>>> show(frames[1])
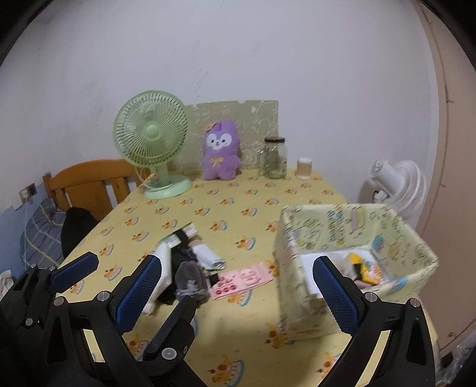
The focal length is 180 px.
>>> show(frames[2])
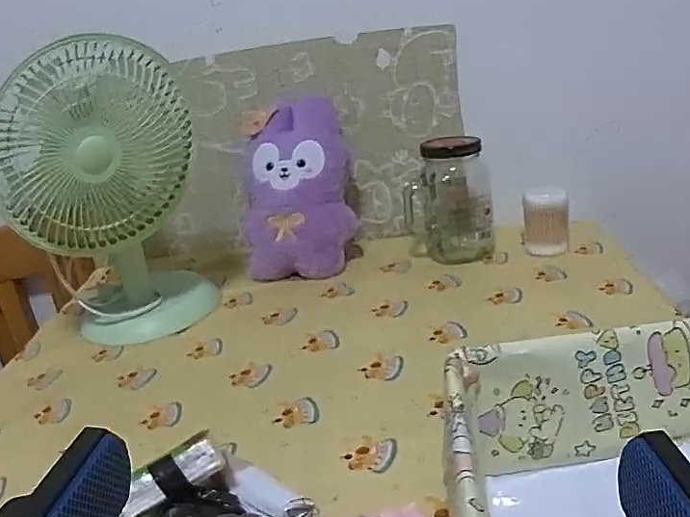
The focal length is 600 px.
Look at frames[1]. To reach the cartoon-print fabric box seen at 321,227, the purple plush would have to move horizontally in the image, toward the right.
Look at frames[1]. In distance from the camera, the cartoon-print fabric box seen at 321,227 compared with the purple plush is closer.
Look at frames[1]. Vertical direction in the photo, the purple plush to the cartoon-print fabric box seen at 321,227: down.
